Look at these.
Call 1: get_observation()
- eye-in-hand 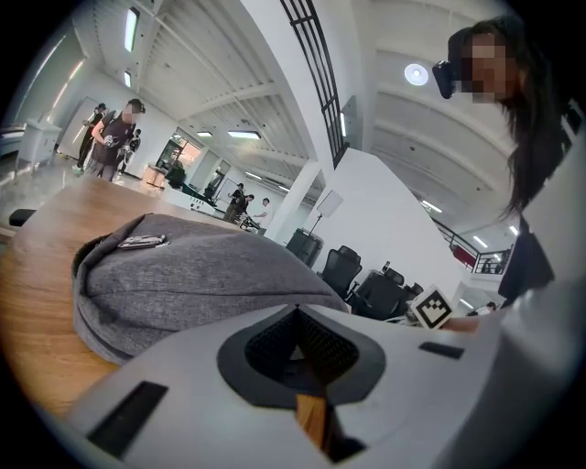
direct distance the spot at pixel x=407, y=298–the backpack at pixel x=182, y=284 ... 2831 mm
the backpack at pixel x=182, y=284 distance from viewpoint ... 107 mm
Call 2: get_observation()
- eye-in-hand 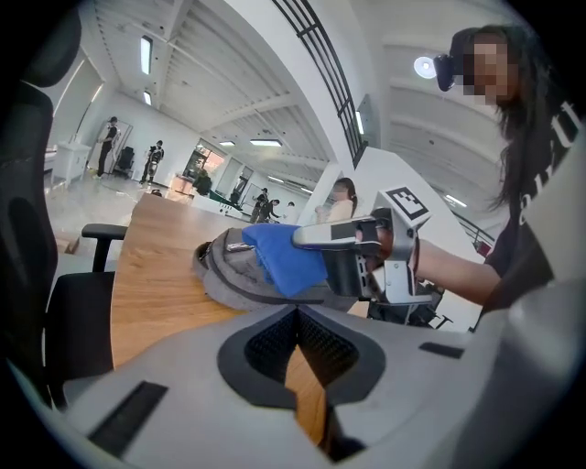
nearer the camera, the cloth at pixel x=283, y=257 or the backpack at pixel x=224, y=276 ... The cloth
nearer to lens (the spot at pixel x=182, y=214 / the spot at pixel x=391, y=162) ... The spot at pixel x=182, y=214
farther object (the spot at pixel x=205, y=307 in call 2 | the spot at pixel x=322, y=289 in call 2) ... The spot at pixel x=322, y=289 in call 2
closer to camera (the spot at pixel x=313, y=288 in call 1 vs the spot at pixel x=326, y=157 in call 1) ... The spot at pixel x=313, y=288 in call 1
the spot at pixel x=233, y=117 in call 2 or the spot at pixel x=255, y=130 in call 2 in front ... The spot at pixel x=233, y=117 in call 2
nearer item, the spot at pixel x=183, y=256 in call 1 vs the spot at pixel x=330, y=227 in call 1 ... The spot at pixel x=183, y=256 in call 1
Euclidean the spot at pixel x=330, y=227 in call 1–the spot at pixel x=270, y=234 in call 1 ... 1294 mm
